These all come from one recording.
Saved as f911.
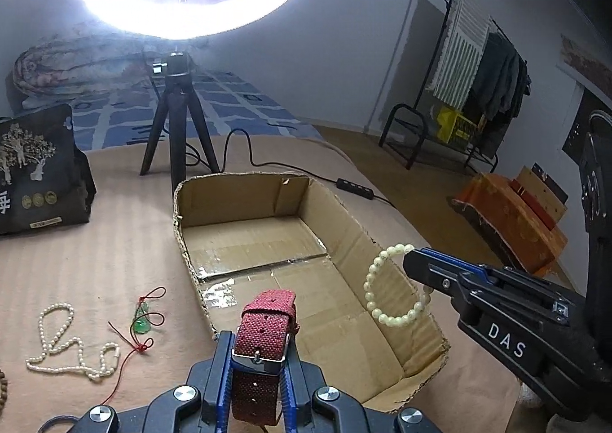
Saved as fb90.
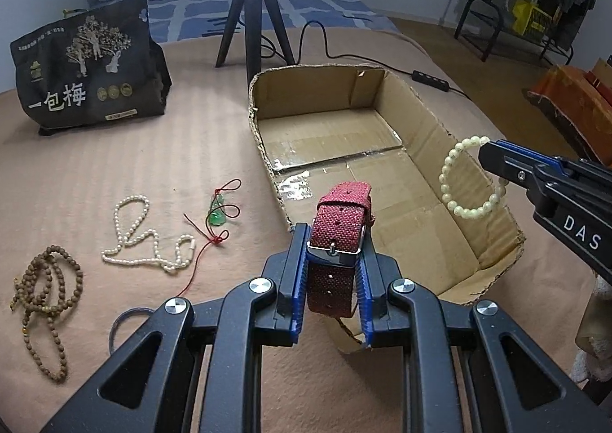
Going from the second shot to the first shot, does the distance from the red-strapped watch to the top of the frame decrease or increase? increase
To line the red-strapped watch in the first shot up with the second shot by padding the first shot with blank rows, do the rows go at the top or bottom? bottom
